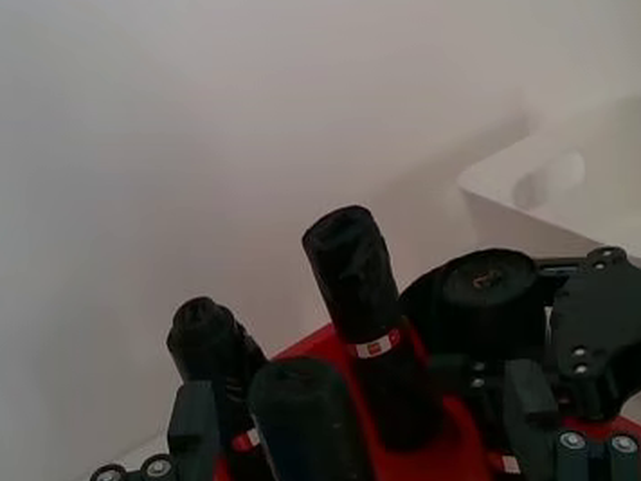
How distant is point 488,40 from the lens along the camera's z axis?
60.7 cm

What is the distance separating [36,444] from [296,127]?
29.4 cm

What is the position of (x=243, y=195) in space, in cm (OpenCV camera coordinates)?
(-5.8, -3.5, 54.2)

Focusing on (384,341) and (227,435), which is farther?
(384,341)

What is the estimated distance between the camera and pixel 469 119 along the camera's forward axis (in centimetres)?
62.0

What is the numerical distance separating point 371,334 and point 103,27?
26.4 cm

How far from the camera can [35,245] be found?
1.570ft

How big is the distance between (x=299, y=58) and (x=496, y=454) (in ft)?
1.049

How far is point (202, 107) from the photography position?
507 mm

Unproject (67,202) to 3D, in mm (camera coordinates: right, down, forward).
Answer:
(-170, -26, 481)

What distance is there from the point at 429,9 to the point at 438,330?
34.3cm

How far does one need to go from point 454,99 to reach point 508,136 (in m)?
0.072

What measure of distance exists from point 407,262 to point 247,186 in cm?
17.1

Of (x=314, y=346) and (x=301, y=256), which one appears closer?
(x=314, y=346)

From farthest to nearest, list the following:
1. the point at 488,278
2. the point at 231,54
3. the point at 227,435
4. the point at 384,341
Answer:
the point at 231,54
the point at 384,341
the point at 227,435
the point at 488,278

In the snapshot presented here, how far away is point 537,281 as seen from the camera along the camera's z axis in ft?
1.027

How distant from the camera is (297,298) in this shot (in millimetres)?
589

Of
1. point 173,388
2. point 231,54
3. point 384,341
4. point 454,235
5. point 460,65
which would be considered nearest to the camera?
point 384,341

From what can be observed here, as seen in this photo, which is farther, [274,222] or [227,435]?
[274,222]

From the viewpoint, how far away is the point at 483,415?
324mm

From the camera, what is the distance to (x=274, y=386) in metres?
0.293

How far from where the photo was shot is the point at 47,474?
20.79 inches

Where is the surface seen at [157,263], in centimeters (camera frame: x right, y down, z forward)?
(-11.8, 1.6, 52.3)
